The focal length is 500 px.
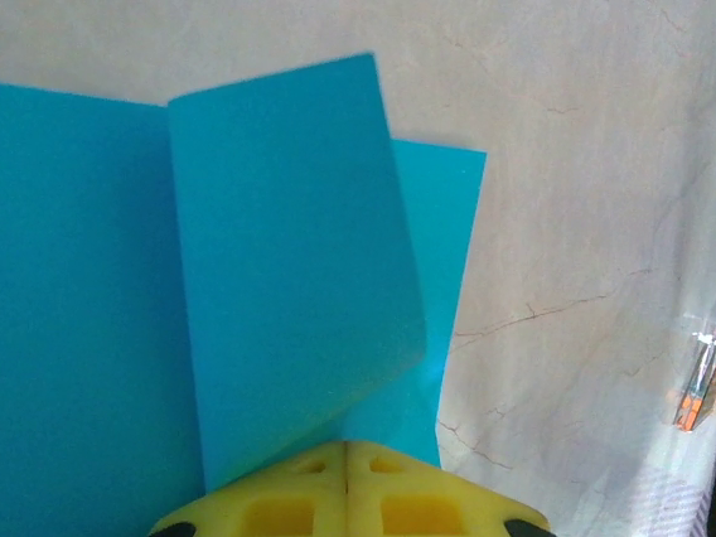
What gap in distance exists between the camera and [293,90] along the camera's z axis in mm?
65

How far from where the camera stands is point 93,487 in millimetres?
60

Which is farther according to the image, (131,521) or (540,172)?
(540,172)

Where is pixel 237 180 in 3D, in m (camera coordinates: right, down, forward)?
(-0.015, -0.011, 0.060)

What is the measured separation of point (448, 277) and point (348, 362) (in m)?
0.03

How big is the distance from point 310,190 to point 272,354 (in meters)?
0.02

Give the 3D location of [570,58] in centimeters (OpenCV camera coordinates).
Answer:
(5.0, -5.0, 11.9)

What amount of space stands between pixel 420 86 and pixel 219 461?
0.07m

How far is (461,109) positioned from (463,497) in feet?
0.22

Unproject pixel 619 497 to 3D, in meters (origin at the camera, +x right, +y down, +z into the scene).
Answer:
(0.143, 0.126, 0.270)

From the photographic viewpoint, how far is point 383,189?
0.08 meters

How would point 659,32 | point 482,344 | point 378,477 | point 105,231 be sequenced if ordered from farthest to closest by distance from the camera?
point 659,32
point 482,344
point 378,477
point 105,231

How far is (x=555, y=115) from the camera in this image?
0.12m

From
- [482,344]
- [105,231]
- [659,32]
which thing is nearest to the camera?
[105,231]

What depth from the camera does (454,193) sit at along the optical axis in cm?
9.7

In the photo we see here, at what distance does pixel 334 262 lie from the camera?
0.07 m

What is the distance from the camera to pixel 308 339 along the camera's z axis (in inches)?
2.91

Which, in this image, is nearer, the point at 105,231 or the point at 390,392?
the point at 105,231

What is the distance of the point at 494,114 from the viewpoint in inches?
4.06

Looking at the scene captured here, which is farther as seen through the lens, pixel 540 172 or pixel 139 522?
pixel 540 172

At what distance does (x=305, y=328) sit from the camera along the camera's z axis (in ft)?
0.24

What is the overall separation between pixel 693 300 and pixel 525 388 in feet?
0.64

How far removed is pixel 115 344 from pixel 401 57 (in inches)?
2.40
